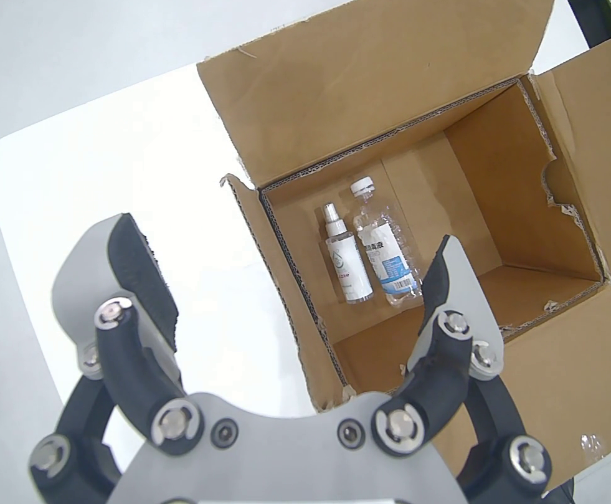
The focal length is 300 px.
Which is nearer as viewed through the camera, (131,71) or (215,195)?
(215,195)

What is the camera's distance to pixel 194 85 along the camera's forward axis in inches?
16.22

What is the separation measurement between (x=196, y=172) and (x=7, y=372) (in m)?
1.263

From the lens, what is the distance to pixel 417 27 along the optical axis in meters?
0.204

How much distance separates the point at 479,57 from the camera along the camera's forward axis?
9.72 inches

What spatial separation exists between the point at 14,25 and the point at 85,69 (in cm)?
36.2

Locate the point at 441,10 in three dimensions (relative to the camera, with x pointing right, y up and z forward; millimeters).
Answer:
(101, 176, 199)

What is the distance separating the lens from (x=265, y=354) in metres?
0.449

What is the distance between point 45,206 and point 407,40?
51.0 cm

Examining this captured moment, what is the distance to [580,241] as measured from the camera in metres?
0.315

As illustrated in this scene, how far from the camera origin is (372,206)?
440mm

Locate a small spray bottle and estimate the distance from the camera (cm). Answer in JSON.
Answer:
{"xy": [347, 260], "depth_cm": 40.5}

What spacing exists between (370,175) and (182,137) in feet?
0.931

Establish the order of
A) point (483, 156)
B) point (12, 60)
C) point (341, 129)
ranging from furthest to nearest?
point (12, 60)
point (483, 156)
point (341, 129)

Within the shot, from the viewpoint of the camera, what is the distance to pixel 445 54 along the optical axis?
232mm

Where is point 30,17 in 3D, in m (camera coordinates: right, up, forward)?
(-1.051, 0.888, 0.928)

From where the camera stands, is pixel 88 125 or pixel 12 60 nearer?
pixel 88 125

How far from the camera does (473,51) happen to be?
0.785ft

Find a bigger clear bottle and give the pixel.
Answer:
(386,260)
